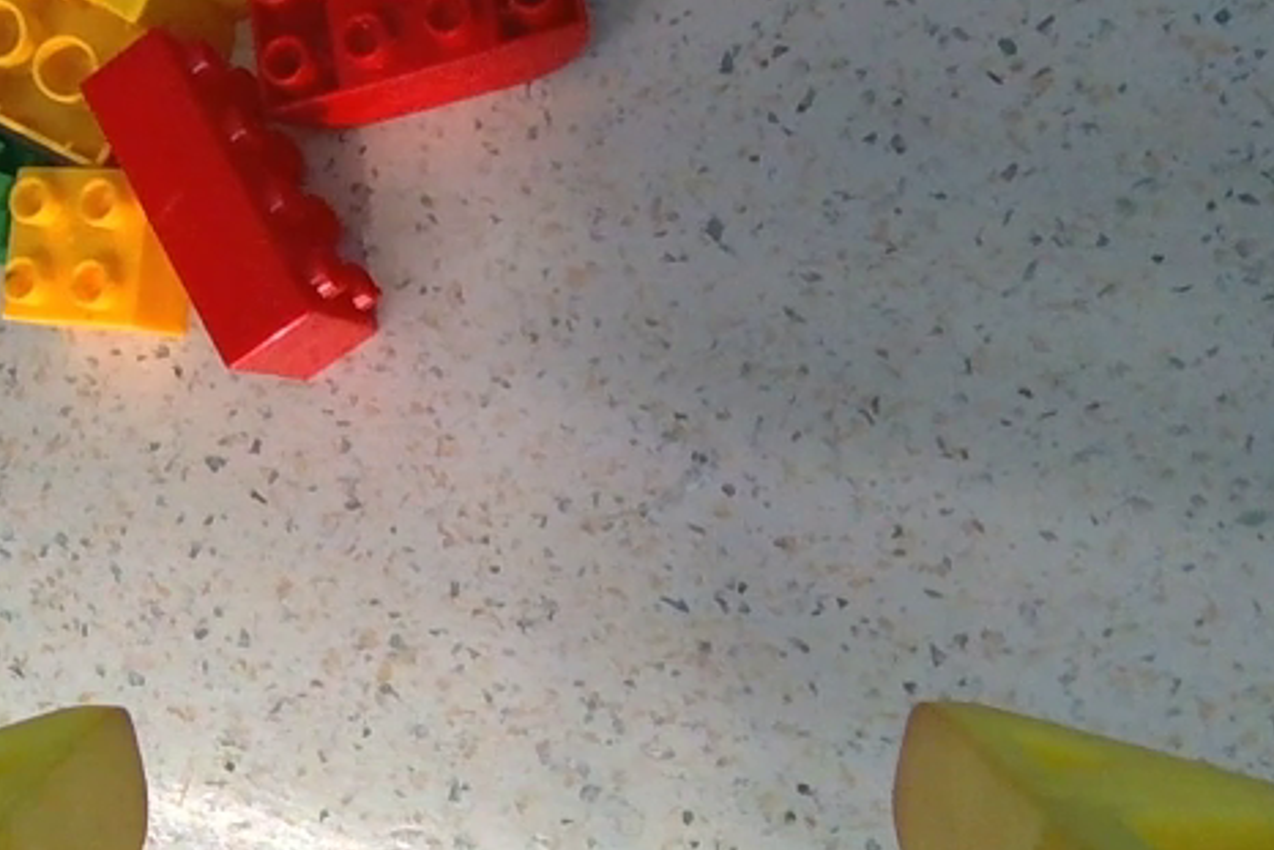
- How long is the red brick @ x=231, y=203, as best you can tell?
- around 69 millimeters
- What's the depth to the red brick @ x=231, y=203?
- around 188 millimeters
